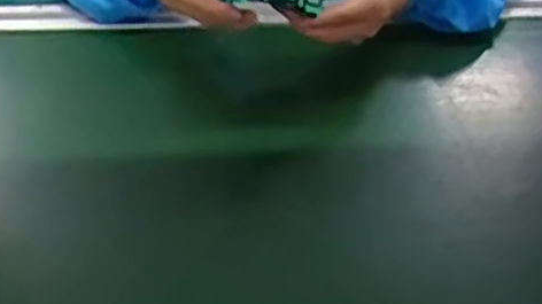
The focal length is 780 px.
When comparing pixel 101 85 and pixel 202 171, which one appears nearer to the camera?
pixel 202 171

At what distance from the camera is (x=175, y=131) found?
2.097 ft

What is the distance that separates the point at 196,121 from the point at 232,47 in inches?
3.31

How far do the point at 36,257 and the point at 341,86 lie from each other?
0.953 feet

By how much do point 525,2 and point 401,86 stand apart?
0.594 feet

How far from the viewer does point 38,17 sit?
72.4cm

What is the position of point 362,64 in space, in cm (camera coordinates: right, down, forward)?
(8.3, -7.9, 70.9)

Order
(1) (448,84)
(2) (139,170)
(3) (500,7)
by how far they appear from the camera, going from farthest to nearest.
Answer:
(3) (500,7)
(1) (448,84)
(2) (139,170)

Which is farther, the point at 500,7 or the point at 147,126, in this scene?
the point at 500,7

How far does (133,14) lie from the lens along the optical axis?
0.711 meters

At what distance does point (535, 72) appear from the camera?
27.19 inches

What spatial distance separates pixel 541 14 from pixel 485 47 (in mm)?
89

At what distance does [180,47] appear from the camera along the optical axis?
0.671m

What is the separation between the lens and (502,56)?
2.242 feet

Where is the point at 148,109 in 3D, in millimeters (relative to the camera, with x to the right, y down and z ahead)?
(-101, -35, 660)

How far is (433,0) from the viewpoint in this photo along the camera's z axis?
0.689 metres

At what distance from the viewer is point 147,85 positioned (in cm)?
66.9

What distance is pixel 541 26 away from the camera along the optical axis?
2.393 ft

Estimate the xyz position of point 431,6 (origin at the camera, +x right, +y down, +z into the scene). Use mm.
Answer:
(141, -128, 691)

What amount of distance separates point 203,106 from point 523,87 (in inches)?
10.67

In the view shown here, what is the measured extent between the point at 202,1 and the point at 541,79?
30.6cm

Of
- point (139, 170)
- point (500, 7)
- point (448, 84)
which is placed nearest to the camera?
point (139, 170)

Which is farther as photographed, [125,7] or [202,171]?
[125,7]
